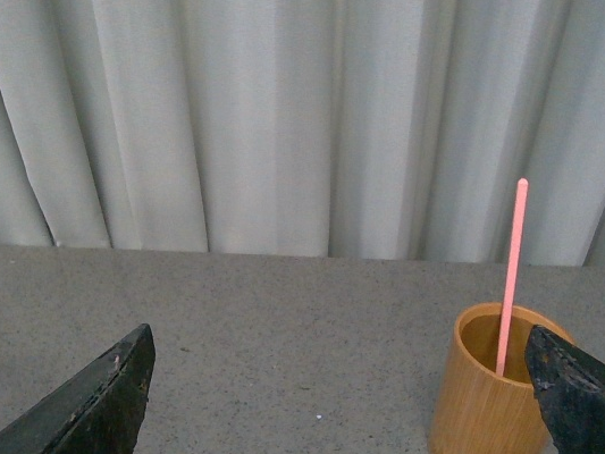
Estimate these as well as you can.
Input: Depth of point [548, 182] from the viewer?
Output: approximately 60.0 cm
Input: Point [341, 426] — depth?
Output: approximately 40.0 cm
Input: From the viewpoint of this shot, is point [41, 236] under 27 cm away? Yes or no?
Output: no
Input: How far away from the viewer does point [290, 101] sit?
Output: approximately 52.5 cm
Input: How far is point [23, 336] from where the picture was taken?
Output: approximately 49.2 cm
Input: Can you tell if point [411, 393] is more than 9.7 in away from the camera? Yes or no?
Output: yes
